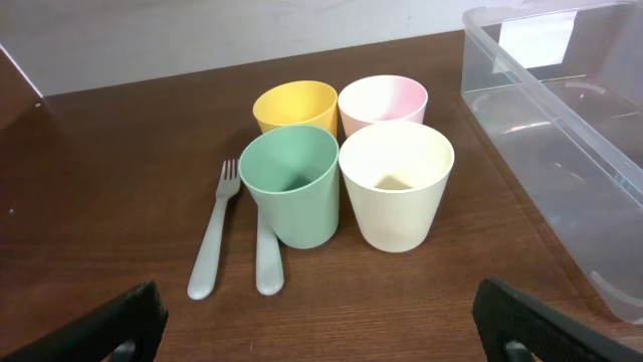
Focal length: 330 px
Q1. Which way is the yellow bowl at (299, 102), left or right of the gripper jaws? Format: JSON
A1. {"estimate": "left"}

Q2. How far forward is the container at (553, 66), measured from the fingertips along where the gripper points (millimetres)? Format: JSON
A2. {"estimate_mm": 346}

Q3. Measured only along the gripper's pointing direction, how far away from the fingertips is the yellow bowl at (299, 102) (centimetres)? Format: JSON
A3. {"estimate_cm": 26.3}

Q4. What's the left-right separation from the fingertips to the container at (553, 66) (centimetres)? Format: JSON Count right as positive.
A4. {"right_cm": 28.1}

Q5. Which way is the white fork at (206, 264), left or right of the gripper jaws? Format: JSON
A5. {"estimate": "left"}

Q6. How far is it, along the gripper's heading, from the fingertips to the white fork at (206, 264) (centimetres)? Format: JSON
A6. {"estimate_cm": 14.5}

